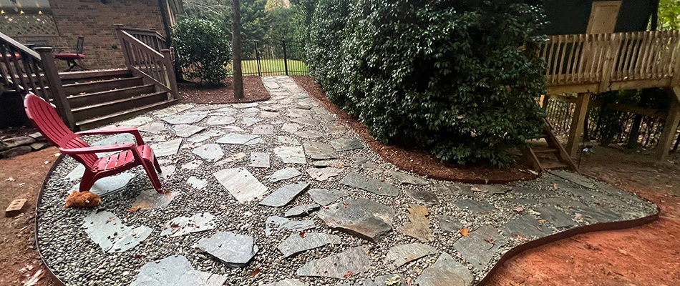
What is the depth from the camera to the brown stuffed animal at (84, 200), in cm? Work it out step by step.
Edges: (65, 199), (101, 199)
Physical size across the view ≈ 30.6 cm
Size in pixels = 101 - 65 = 36 px
Focal length ≈ 300 px
Distance from the camera = focal length × physical size / size in pixels = 300 × 30.6 / 36 = 255.0 cm
